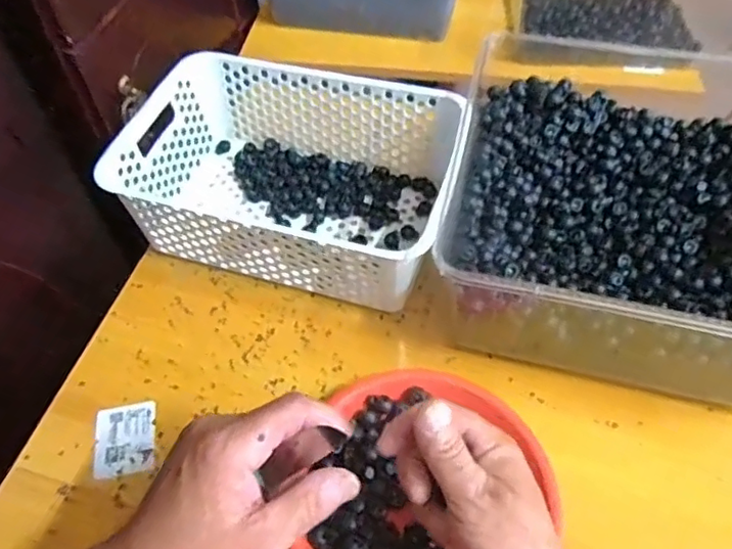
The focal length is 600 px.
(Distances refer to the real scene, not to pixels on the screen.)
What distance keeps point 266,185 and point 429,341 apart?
9.77 inches

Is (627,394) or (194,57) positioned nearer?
(627,394)

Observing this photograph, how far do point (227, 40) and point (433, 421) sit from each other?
0.649m

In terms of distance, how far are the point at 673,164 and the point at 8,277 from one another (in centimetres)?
68.4

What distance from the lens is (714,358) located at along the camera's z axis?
0.449m

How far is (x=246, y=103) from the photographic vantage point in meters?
0.650

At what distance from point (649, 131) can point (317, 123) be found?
1.094ft

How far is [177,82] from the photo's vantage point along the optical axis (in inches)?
23.72

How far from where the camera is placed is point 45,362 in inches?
26.87

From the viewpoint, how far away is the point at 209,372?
534mm

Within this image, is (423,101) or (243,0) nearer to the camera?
(423,101)

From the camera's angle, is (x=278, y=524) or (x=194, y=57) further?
(x=194, y=57)

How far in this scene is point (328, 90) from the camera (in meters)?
0.604

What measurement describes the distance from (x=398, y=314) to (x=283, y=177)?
0.676 feet

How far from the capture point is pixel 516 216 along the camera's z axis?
0.548 metres

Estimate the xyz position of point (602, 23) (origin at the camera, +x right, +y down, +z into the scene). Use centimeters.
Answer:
(31.7, -33.9, 79.6)

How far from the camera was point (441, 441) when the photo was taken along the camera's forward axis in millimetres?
334

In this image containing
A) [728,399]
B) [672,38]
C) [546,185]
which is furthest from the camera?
[672,38]

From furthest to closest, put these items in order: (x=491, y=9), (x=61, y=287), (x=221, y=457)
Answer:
(x=491, y=9)
(x=61, y=287)
(x=221, y=457)

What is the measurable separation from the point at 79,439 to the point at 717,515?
50.6 cm

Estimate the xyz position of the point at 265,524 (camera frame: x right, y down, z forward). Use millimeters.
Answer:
(-52, 126, 310)

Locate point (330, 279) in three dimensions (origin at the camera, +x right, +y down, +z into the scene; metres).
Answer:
(-0.033, 0.004, 0.546)

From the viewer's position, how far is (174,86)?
0.601 m
